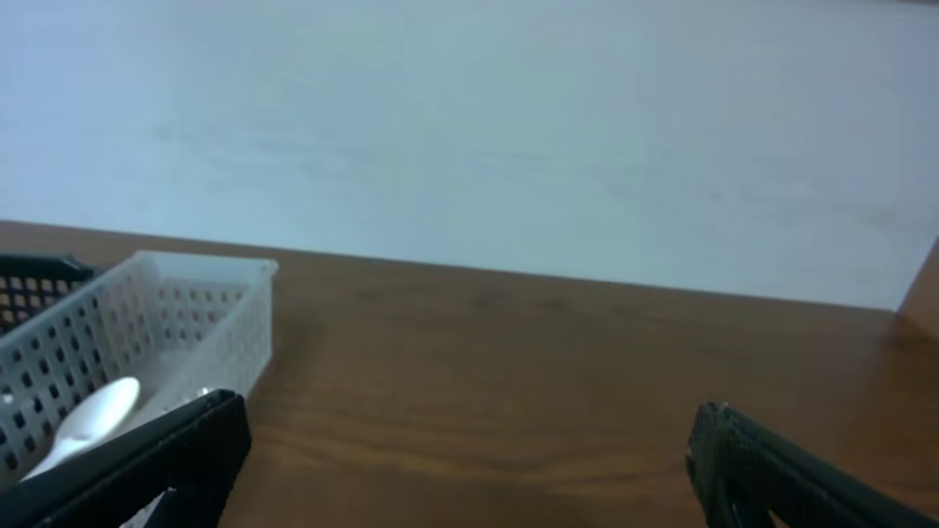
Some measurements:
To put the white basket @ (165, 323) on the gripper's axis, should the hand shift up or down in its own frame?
down
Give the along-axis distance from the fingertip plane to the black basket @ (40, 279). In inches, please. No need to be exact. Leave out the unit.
10
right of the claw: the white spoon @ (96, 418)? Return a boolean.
False
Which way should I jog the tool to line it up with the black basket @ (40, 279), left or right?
left
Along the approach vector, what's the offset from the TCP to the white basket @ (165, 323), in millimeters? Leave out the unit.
284
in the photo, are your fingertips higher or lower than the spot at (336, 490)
Higher
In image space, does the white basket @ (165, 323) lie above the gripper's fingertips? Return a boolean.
True
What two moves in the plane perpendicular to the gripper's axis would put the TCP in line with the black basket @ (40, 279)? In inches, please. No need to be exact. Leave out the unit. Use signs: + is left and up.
[+13, -4]
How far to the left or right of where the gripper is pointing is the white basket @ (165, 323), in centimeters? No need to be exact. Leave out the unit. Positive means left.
+27
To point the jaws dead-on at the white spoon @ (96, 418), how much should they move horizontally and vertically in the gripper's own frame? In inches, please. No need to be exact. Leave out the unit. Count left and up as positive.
[+10, -6]
